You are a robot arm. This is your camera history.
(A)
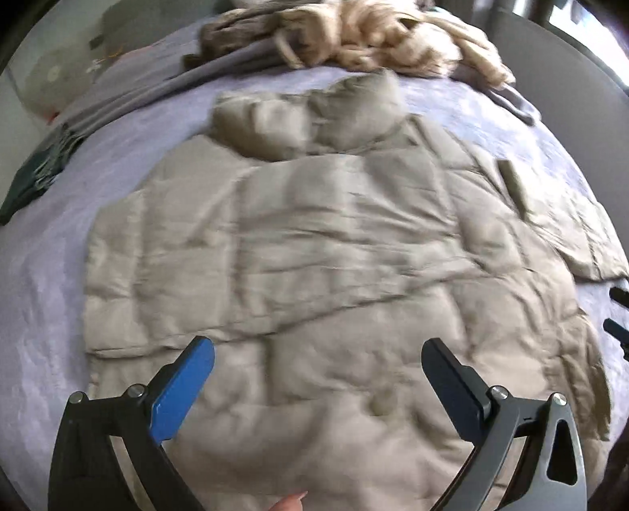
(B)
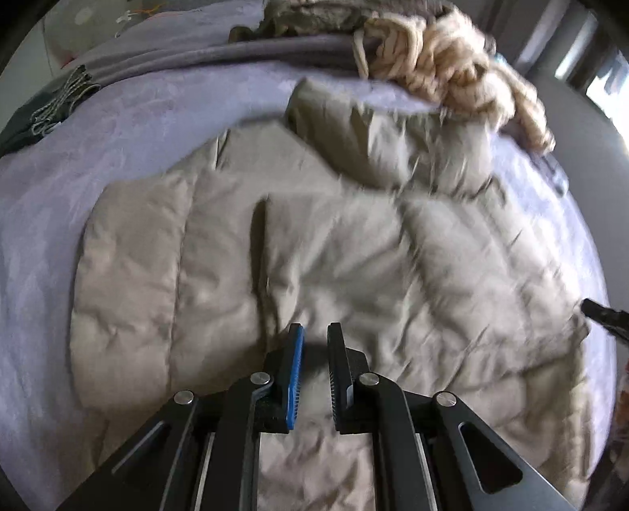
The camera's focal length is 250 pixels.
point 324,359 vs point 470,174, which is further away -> point 470,174
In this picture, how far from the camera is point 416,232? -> 153 mm
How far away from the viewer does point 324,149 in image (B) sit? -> 187 mm
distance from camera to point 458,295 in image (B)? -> 135 mm
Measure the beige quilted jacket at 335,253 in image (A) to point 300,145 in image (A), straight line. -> 129 mm
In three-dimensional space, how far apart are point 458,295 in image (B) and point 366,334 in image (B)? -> 66 mm
